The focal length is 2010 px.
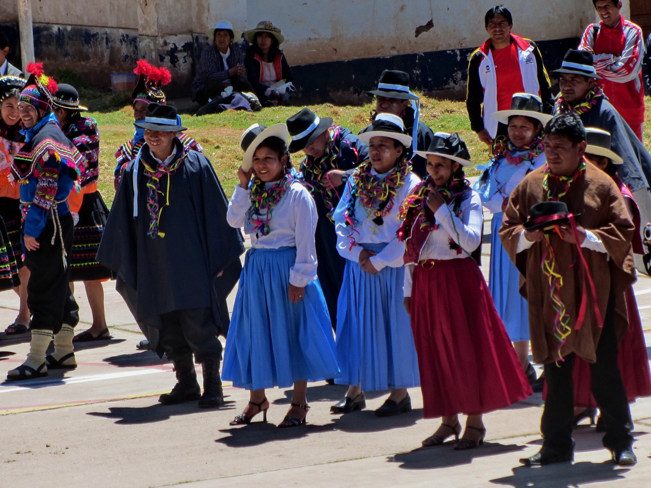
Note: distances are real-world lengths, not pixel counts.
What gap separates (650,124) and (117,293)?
16.2m

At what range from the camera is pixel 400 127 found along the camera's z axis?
486 inches

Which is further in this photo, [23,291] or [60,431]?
[23,291]

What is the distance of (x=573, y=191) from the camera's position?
9.84m

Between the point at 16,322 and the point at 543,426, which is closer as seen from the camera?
the point at 543,426

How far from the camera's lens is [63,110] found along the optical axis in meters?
16.5

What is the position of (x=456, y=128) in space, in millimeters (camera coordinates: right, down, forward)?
(2261, -2000, 34719)

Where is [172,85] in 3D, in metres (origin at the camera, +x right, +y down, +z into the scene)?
(-2.96, -3.07, 38.94)

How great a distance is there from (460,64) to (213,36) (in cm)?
506

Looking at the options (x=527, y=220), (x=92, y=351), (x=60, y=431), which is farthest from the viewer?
(x=92, y=351)

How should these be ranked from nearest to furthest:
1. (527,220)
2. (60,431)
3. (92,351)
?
1. (527,220)
2. (60,431)
3. (92,351)

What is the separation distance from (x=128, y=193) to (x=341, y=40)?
26.5 m

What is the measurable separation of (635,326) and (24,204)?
6023 mm

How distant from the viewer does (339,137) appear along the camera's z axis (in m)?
14.2

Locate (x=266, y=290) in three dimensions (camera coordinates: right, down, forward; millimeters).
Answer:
(-360, 288, 12367)

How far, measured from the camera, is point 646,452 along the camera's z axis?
10203mm

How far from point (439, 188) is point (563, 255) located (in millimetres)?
1622

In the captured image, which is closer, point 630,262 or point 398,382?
point 630,262

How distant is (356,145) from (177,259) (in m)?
1.70

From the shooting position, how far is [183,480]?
10.1m

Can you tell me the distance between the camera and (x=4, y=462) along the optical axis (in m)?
11.0

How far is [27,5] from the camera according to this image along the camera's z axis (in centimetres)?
3544

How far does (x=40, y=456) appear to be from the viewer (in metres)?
11.1
